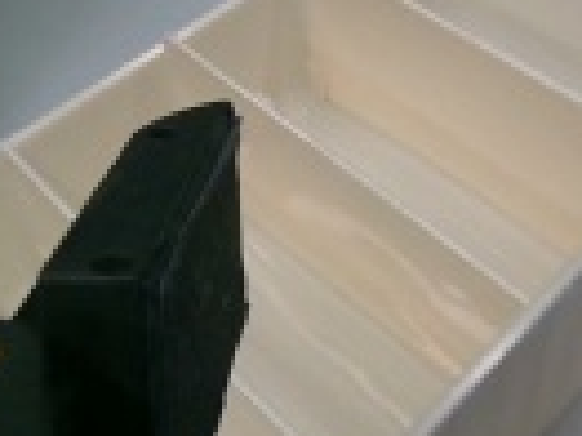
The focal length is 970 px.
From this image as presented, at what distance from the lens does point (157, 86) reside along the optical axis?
0.873ft

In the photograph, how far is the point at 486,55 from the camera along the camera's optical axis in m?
0.240

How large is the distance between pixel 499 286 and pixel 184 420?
12.9 cm

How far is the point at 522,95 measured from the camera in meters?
0.236

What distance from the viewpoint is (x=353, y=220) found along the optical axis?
9.15 inches

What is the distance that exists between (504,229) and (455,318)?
59mm

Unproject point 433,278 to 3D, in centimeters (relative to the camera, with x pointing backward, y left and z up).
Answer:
(-21.7, -3.2, -1.3)

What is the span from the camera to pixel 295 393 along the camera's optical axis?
249mm

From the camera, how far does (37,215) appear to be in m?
0.257

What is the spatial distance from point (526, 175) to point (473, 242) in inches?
1.09

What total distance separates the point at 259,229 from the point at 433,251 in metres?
0.077

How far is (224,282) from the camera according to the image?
9.0 cm

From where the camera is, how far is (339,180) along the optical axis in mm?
227

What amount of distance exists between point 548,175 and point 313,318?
72mm

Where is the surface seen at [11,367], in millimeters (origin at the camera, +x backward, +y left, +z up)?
(-69, 19, -10)

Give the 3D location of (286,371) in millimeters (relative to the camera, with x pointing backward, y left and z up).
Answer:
(-252, 0, -38)

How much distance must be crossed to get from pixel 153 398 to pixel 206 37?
0.209 meters

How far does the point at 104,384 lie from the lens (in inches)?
2.92
